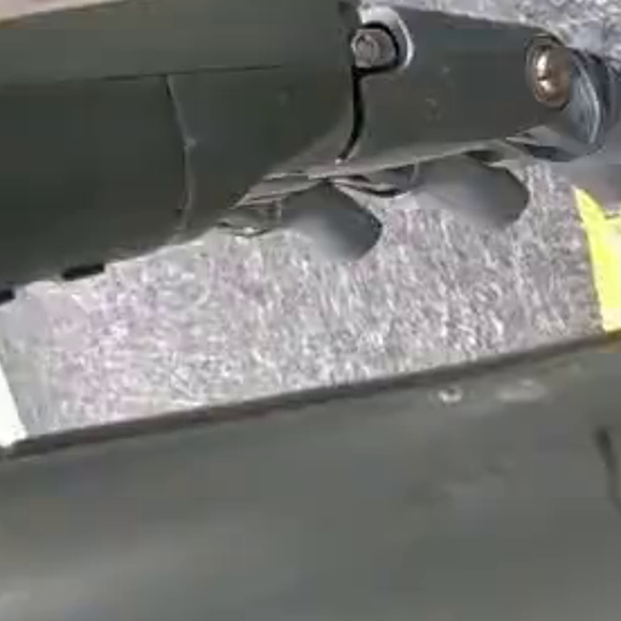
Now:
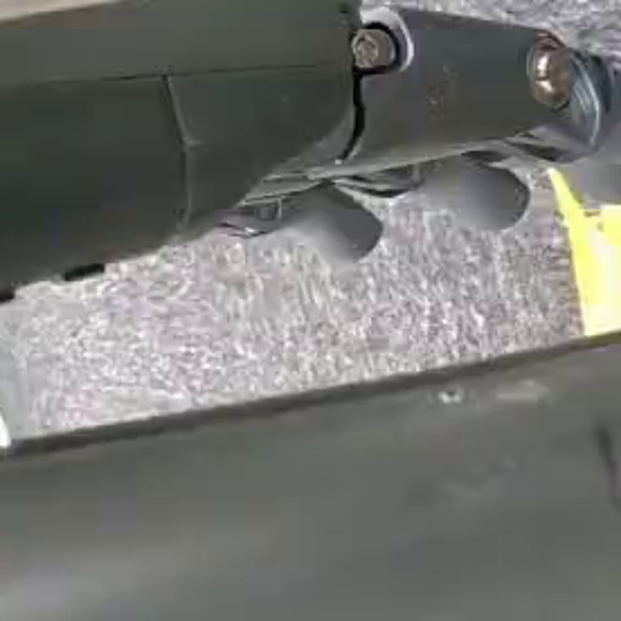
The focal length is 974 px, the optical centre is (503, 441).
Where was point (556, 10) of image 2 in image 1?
[576, 11]
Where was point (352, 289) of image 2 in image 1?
[370, 296]
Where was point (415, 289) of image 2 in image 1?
[433, 295]
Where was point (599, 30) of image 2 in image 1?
[618, 31]
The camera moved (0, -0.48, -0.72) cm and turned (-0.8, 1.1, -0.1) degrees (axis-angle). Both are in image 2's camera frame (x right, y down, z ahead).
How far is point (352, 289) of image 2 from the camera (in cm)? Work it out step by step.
Match in image 1: (370, 296)
Lens distortion: small
Corrected for the turn = (370, 296) rotated by (0.8, -1.1, 0.1) degrees = (351, 281)
Disparity in y = 281 - 289 = -8 px, too small to triangulate
Estimated depth ≈ 78.1 cm
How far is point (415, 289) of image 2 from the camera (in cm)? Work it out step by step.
Match in image 1: (433, 295)
Lens distortion: small
Corrected for the turn = (433, 295) rotated by (0.8, -1.1, 0.1) degrees = (414, 281)
Disparity in y = 281 - 289 = -8 px, too small to triangulate
Estimated depth ≈ 74.5 cm
